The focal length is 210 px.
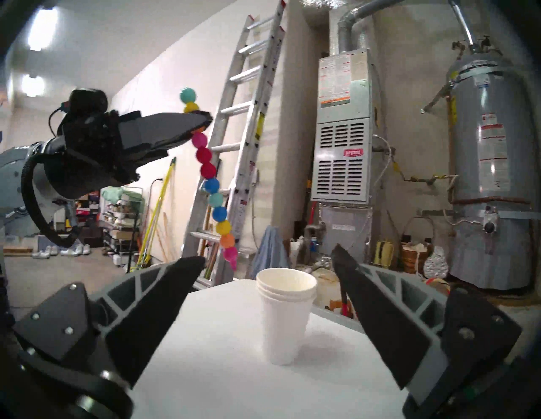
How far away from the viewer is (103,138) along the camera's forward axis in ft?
0.56

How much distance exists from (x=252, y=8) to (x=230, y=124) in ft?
4.18

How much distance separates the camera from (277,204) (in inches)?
60.33

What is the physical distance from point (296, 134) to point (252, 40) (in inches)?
37.35

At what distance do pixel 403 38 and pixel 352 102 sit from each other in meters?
1.34

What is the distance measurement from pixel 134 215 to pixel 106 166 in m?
2.82

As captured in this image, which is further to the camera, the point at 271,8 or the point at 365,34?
the point at 271,8

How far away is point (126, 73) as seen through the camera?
323.6cm

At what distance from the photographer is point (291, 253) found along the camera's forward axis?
1.44 meters

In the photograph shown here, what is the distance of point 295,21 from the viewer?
1575 mm

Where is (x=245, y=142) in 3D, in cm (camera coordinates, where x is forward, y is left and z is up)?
(123.8, 13.3, 38.7)

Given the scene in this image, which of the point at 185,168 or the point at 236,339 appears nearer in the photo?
the point at 236,339

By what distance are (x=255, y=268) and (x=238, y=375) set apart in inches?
36.21

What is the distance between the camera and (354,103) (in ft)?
3.94

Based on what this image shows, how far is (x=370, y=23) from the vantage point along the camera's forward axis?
1403 mm

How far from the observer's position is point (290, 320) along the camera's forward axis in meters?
0.26

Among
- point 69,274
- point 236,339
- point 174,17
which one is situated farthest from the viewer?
point 174,17

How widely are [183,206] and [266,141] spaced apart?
1.15 meters

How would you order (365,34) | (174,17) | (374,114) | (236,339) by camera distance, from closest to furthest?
1. (236,339)
2. (374,114)
3. (365,34)
4. (174,17)

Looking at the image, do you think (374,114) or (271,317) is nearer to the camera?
(271,317)

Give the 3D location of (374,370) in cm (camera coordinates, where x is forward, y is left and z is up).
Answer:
(25.6, -15.9, -24.2)

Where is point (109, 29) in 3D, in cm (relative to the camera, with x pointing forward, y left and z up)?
(211.2, 218.8, 244.8)

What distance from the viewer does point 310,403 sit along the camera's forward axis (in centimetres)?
20.2
